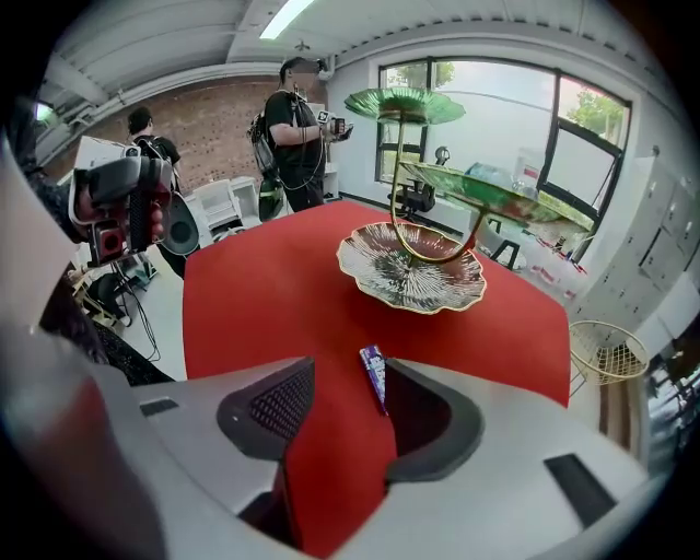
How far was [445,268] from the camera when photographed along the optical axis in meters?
0.271

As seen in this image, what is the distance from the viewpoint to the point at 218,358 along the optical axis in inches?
7.06

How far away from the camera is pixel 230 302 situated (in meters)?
0.256

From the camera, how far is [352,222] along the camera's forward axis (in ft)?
1.591

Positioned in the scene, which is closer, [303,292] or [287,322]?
[287,322]

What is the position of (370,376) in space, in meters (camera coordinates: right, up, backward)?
(0.022, -0.107, -0.162)

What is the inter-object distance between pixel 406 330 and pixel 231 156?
3.532m

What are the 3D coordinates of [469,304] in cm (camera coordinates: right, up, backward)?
(15.3, -3.4, -18.2)

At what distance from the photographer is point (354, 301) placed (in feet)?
0.852

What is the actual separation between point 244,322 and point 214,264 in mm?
231

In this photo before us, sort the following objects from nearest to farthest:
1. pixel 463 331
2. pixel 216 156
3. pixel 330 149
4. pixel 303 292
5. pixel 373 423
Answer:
pixel 373 423 < pixel 463 331 < pixel 303 292 < pixel 216 156 < pixel 330 149

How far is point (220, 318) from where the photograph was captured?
0.750 ft

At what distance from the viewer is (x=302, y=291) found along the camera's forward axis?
27.6 centimetres

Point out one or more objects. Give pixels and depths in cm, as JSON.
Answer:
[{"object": "three-tier leaf-dish stand", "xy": [415, 278], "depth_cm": 26.7}, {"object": "small purple wrapped packet", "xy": [374, 374], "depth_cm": 16.1}]

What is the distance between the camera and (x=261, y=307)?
24.9cm

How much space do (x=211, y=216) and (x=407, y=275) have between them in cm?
245.9

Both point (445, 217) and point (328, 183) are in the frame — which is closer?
point (445, 217)

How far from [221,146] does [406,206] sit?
312.6 centimetres
